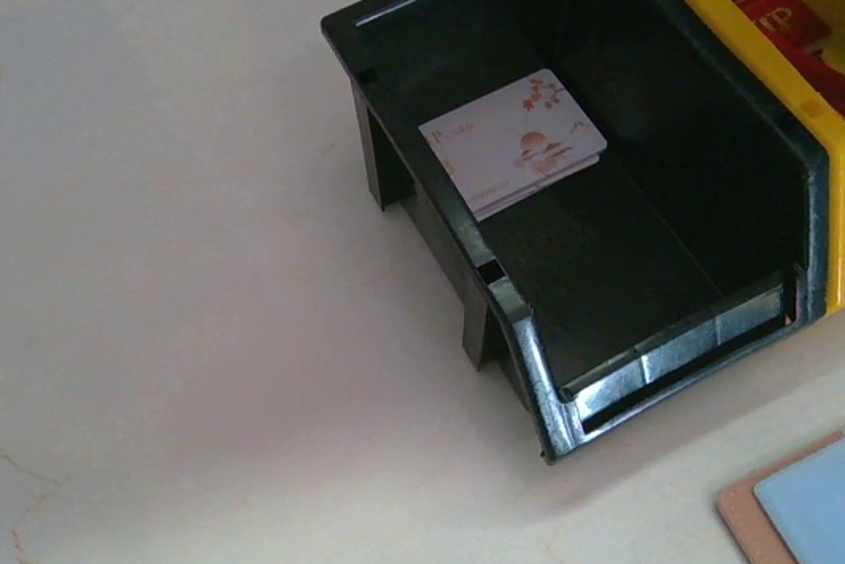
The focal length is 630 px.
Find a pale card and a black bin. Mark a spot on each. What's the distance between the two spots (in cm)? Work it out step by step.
Pale card: at (513, 140), depth: about 28.6 cm
Black bin: at (632, 363), depth: about 21.1 cm
Difference across the image: about 10.7 cm
Depth difference = 28.6 - 21.1 = 7.5 cm
Distance = sqrt(difference across the image^2 + depth difference^2) = sqrt(10.7^2 + 7.5^2) = 13.1 cm
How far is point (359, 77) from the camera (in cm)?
22.3
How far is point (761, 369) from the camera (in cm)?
25.7
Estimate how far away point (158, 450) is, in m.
0.267
